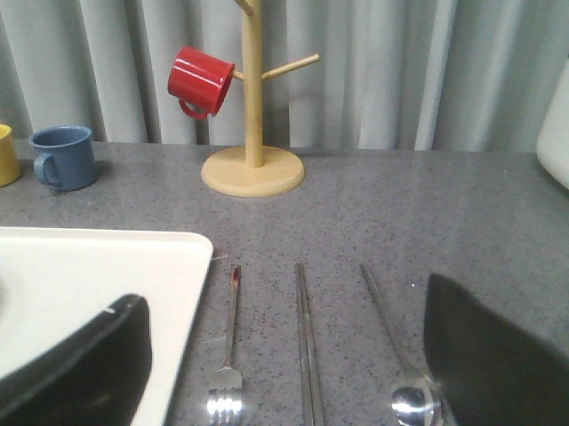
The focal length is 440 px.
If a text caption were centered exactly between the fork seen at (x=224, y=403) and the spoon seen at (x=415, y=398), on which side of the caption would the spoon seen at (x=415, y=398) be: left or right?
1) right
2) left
1
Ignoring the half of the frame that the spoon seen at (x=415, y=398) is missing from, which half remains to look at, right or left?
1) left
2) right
2
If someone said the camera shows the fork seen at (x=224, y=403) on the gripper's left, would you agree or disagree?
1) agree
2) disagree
1
